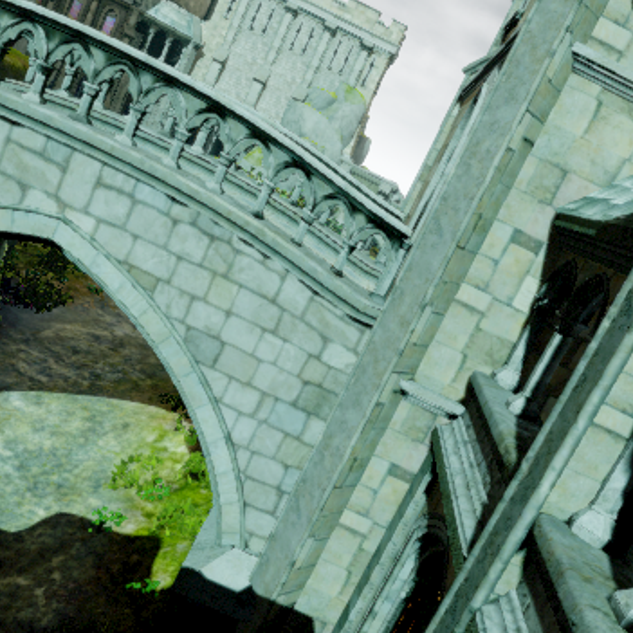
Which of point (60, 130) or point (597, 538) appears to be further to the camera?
point (60, 130)

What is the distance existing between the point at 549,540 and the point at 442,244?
3839 mm

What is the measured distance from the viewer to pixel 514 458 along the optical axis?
5.26 metres

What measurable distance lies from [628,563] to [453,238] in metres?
3.90

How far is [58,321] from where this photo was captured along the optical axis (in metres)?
18.0

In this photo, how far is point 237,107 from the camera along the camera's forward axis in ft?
24.9

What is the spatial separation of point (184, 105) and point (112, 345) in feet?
37.5

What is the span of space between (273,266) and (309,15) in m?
40.7

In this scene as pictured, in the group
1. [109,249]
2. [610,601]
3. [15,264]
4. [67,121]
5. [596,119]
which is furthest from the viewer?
[15,264]

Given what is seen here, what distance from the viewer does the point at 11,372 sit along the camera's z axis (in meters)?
14.6

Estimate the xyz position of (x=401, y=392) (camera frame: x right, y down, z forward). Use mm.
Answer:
(1185, 1001, 7861)

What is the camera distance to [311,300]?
804 centimetres

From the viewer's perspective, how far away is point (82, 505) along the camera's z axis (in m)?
11.6

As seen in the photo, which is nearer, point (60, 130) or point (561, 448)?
point (561, 448)

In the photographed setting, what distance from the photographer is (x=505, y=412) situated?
21.0 feet

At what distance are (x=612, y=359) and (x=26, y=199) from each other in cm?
759

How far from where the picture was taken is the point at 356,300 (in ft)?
25.6

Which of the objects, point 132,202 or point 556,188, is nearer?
point 556,188

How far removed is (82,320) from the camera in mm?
18797

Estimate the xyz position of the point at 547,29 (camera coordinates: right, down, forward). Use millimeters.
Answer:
(2718, -3376, 6307)

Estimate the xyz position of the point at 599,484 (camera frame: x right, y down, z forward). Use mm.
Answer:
(2176, 1269, 4322)

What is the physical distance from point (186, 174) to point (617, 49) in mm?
5817

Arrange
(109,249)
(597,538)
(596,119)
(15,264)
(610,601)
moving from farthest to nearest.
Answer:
(15,264), (109,249), (596,119), (597,538), (610,601)
